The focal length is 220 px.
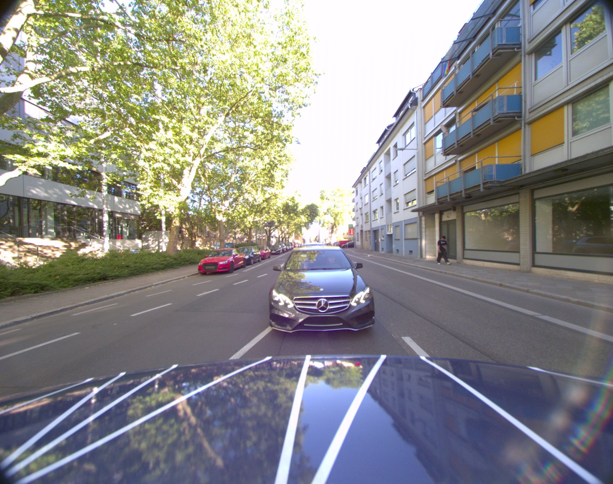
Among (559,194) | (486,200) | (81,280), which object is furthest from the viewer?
(486,200)

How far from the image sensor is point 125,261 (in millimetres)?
11612

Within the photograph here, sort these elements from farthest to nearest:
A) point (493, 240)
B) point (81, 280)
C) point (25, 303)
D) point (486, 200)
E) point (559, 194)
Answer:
point (493, 240) → point (486, 200) → point (81, 280) → point (559, 194) → point (25, 303)

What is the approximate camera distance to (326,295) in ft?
11.7

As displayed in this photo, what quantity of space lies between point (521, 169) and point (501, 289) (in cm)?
535

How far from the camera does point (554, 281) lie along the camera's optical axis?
773 centimetres

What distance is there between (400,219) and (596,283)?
15131 millimetres

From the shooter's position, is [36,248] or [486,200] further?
[36,248]

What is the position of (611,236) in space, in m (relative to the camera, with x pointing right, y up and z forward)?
(17.52, 0.31, 12.50)

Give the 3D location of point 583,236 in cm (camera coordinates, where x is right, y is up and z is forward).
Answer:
(1591, 29, 1252)

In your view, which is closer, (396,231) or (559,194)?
(559,194)

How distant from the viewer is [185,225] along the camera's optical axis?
42421 mm

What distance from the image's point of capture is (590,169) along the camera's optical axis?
6.54m

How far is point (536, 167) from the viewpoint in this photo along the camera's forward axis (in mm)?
8564

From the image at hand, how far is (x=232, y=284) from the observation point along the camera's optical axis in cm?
971

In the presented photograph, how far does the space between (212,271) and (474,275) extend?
12.7 metres

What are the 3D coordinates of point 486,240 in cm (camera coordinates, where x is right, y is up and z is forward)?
(1038, 10, 1265)

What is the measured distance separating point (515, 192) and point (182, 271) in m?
17.9

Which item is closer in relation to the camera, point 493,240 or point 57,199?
point 493,240

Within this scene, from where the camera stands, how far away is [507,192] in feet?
31.8

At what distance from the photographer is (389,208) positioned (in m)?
26.0

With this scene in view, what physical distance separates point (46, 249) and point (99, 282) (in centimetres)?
839

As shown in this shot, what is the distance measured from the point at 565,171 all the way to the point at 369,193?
88.4 feet
